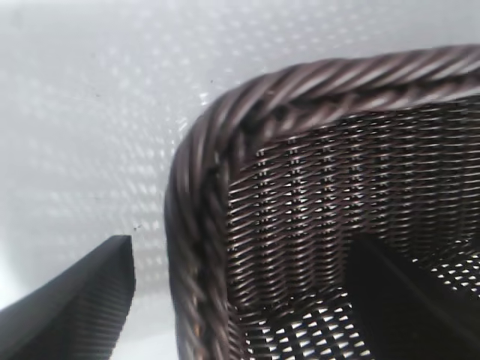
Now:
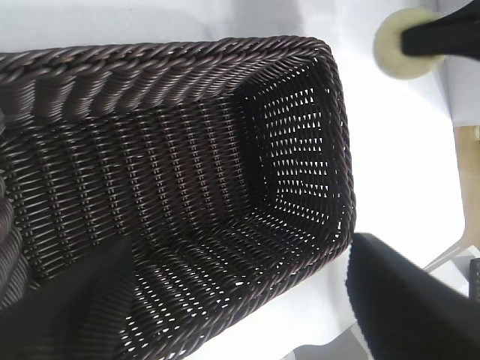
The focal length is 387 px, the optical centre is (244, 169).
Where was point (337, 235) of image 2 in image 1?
out of view
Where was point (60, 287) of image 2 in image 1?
on the gripper
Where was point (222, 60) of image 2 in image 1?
out of view
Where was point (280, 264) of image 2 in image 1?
out of view
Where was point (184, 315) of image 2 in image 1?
out of view
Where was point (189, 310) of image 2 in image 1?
out of view
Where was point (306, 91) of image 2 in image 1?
out of view
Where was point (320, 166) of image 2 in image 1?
out of view
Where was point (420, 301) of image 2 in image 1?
on the gripper
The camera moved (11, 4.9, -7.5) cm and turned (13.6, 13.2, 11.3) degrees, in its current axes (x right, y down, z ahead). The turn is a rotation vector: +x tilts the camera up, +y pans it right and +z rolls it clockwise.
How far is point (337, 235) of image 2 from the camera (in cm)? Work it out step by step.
Match in image 1: out of view, so can't triangulate
Depth ≈ 33.7 cm
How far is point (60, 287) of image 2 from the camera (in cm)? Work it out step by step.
Match in image 1: it moves with the camera, so can't triangulate
Depth ≈ 8.5 cm
